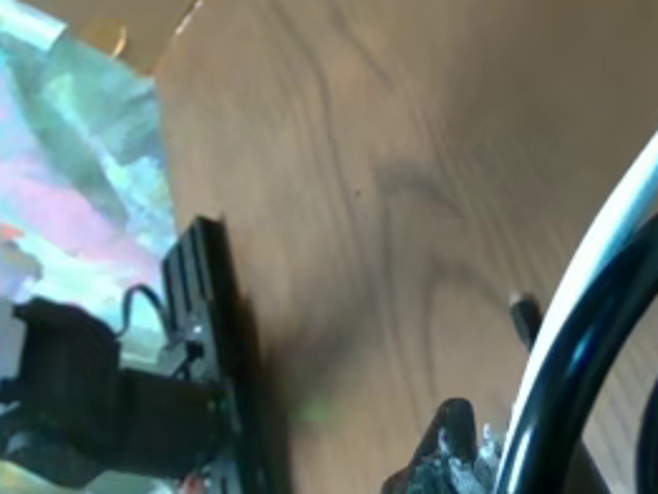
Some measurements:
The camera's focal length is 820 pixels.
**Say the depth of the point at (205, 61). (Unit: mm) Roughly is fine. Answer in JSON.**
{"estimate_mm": 888}

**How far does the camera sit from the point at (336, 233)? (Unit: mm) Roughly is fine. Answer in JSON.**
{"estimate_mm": 577}

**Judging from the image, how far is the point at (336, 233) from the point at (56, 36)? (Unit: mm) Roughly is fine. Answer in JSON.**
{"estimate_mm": 561}

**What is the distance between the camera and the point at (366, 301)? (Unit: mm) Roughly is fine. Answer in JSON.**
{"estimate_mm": 523}

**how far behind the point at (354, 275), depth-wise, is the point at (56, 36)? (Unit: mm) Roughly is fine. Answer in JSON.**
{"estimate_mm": 440}

